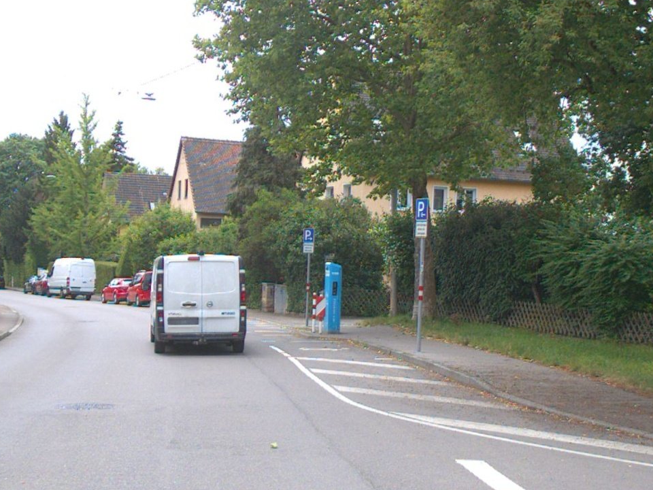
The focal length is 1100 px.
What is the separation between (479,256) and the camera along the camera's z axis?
31.3 meters

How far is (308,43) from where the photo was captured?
29437mm

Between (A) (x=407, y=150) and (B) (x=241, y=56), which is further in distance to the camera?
(B) (x=241, y=56)

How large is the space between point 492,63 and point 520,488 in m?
7.29

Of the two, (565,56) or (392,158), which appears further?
(392,158)

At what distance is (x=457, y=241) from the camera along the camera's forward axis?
3235cm

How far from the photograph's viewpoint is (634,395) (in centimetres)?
1520

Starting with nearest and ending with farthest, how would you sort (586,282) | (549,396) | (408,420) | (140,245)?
(408,420)
(549,396)
(586,282)
(140,245)

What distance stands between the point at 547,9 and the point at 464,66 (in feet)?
9.39

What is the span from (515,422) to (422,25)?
5.18 metres

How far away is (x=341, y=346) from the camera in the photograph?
25.4m

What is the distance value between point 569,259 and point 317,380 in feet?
42.4

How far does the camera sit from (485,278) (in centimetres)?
3140

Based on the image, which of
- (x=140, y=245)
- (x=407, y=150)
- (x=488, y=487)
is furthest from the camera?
(x=140, y=245)

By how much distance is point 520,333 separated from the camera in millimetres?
25689

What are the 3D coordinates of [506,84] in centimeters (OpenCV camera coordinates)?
(239, -203, 1476)

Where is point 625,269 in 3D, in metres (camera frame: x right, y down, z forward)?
(6.98, 0.56, 26.00)

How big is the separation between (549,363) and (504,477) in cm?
1091

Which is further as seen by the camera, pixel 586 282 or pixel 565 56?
pixel 586 282

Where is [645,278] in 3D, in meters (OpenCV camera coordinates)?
(7.45, 0.75, 25.95)

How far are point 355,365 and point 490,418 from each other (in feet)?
24.4

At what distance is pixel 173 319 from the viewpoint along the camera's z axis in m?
21.3

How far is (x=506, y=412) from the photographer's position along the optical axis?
1361 centimetres
